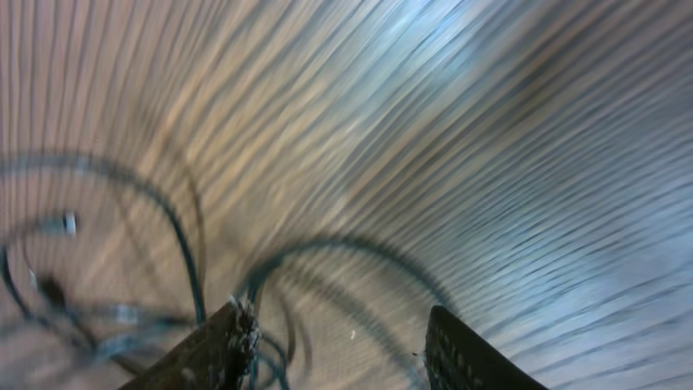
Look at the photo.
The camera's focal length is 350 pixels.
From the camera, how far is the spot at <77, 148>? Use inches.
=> 8.0 inches
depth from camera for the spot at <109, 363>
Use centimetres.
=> 31.6 centimetres
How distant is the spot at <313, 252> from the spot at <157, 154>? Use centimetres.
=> 9.5 centimetres
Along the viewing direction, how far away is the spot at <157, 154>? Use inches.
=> 7.1 inches
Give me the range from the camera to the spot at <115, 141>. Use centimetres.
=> 18.7 centimetres
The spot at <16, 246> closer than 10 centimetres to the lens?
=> No
